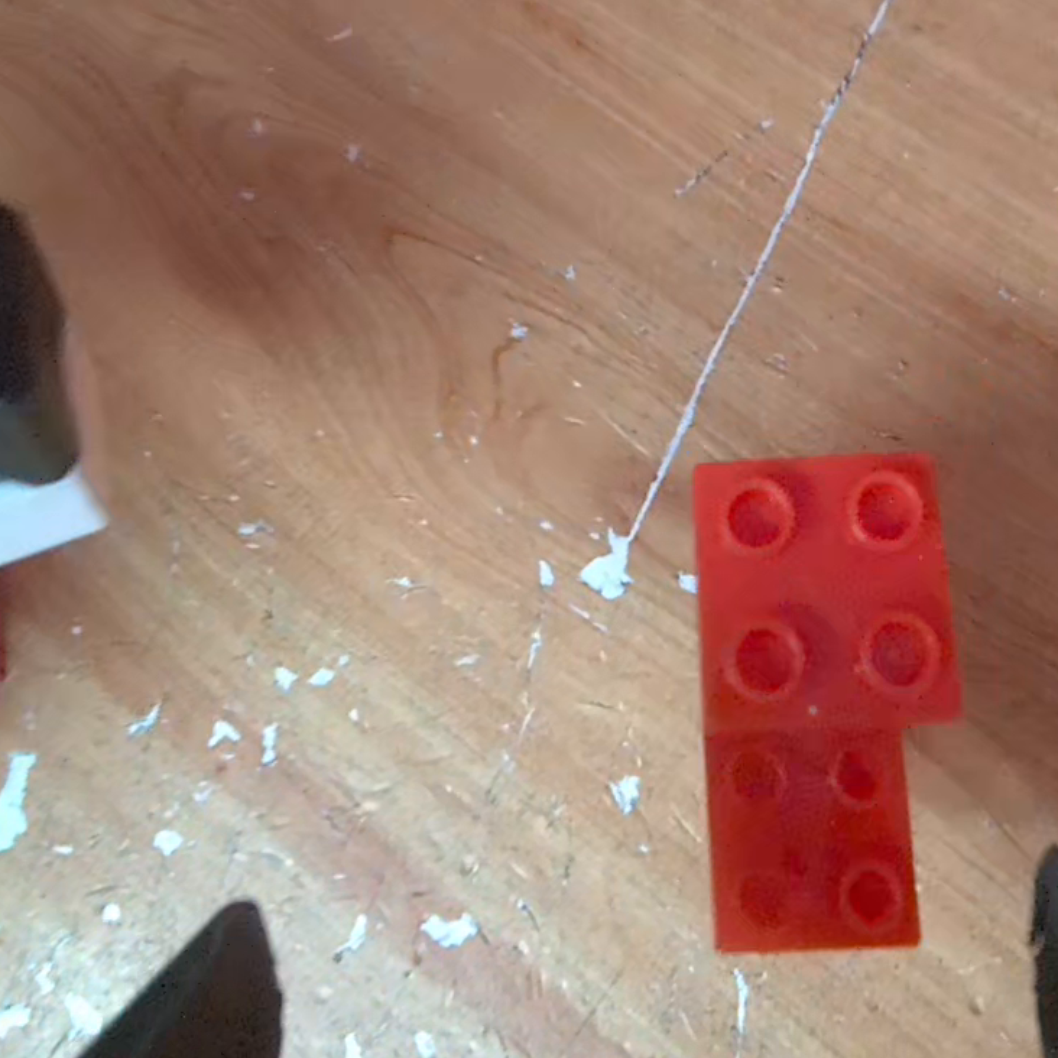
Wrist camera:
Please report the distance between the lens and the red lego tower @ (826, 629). 12.2 cm
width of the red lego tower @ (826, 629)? 3.2 cm
